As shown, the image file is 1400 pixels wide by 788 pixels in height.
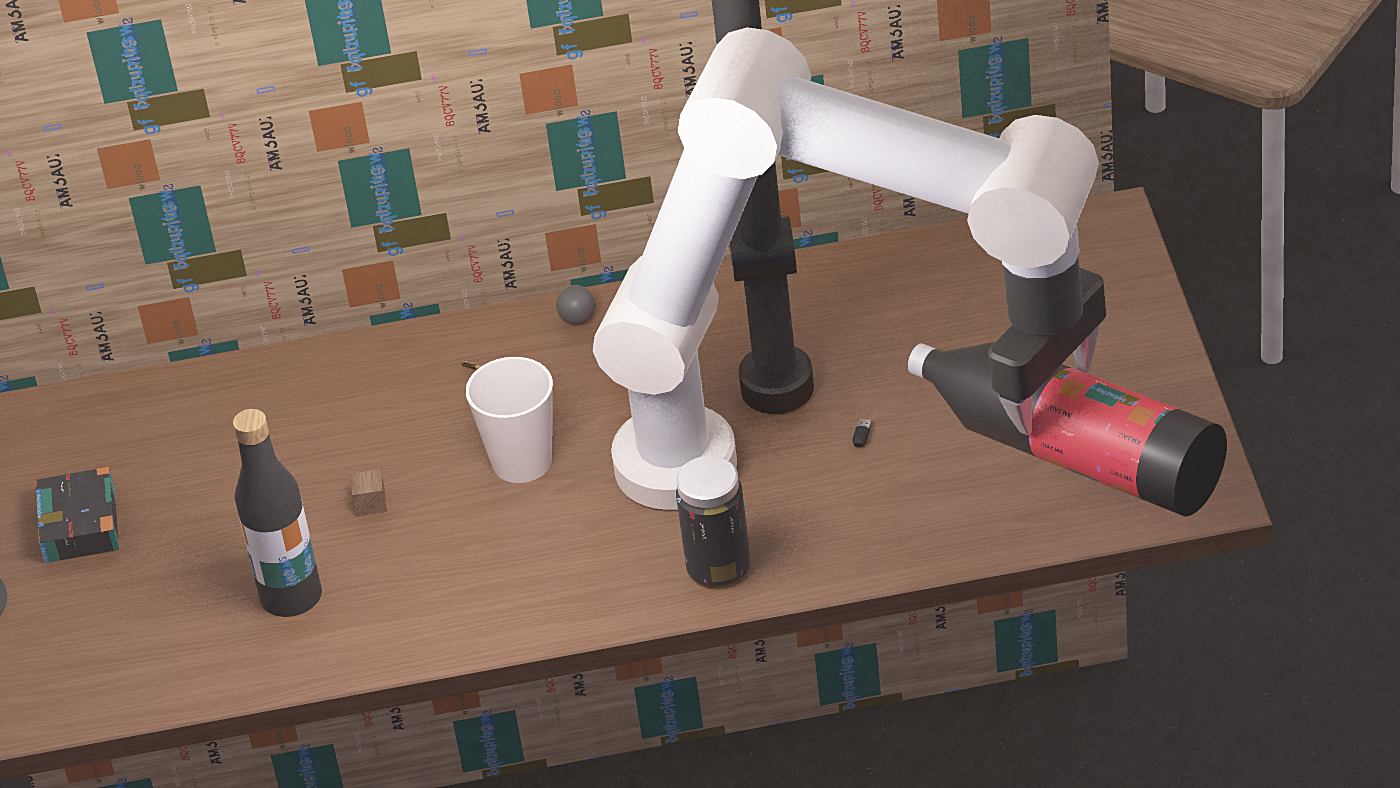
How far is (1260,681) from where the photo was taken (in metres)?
4.831

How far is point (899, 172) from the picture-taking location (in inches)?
136.40

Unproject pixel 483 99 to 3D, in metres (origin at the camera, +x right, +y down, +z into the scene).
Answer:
(-0.224, -0.305, 4.130)

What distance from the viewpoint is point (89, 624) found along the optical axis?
3799 millimetres

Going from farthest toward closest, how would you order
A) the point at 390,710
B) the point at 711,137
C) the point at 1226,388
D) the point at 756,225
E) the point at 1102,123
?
the point at 1226,388 > the point at 390,710 > the point at 1102,123 > the point at 756,225 > the point at 711,137

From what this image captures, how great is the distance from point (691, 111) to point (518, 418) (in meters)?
0.461

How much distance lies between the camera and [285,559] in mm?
3729

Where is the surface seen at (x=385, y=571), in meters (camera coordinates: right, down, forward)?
(-0.300, 0.169, 3.813)

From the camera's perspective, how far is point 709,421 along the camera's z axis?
3.869 m

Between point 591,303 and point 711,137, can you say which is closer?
point 711,137

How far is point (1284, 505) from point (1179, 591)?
198 mm

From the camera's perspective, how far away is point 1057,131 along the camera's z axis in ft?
11.372

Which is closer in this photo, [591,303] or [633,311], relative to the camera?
[633,311]

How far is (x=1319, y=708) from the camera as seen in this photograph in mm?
4791

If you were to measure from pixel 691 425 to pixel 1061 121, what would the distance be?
1.739 feet

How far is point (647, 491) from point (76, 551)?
557mm

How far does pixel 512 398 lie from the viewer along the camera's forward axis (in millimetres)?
3890

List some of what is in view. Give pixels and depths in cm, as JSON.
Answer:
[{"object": "bottle", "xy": [273, 523], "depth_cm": 369.5}, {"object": "jar", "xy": [712, 521], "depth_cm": 369.0}]
